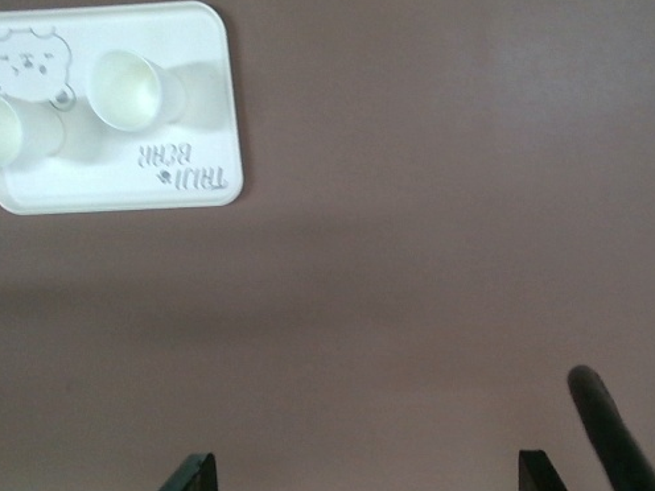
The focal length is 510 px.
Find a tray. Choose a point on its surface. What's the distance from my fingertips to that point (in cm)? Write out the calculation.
Where the fingertips would meet: pixel (367, 458), depth ≈ 16.4 cm
Tray: pixel (54, 190), depth ≈ 61.9 cm
Ahead = object depth - fingertip depth = 61.9 - 16.4 = 45.5 cm
Right of the fingertips ≈ -41.2 cm
Down from the fingertips ≈ -16.0 cm
Distance = sqrt(ahead^2 + right^2 + down^2) = sqrt(45.5^2 + (-41.2)^2 + (-16.0)^2) = 63.4 cm
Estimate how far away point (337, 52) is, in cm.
56.3
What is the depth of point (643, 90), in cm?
55.6
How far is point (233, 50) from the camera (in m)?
0.569
